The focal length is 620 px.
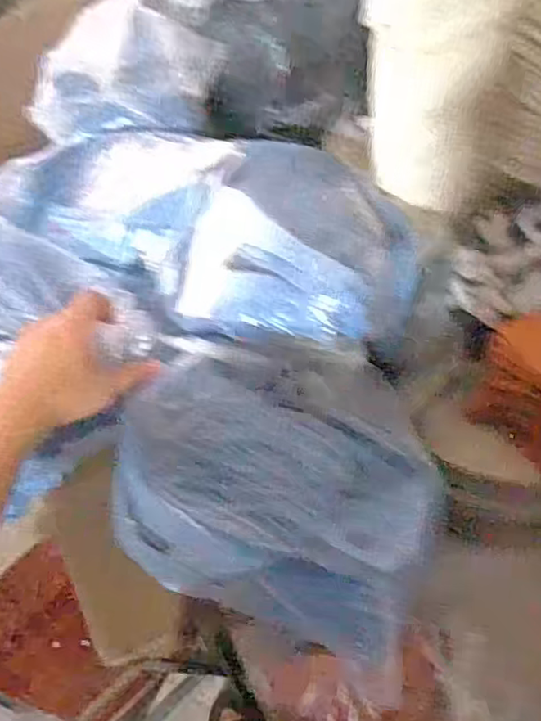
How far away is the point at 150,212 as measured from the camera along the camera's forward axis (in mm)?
689

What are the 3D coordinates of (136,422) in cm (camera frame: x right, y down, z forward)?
(-11.1, 6.2, 56.9)

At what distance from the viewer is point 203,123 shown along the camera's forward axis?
2.828 feet

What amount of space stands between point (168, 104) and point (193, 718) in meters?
1.236

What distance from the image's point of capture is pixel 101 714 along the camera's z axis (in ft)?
2.968

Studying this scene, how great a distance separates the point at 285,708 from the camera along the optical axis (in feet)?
1.888

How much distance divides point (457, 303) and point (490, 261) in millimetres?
58

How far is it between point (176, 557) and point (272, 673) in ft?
0.542

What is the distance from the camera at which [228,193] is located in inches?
25.99

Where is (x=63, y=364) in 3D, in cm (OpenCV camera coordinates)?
(-16.1, 1.2, 55.2)

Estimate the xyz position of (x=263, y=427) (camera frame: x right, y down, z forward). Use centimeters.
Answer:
(-0.2, 6.5, 55.4)

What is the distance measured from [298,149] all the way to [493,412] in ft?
1.141

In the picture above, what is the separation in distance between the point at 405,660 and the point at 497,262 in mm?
436

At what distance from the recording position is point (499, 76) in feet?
2.003

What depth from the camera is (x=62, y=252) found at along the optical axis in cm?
68.8

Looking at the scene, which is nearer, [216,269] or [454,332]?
[216,269]

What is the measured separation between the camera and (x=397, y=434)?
1.954ft

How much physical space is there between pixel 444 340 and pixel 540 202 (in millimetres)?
175

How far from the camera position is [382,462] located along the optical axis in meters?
0.569
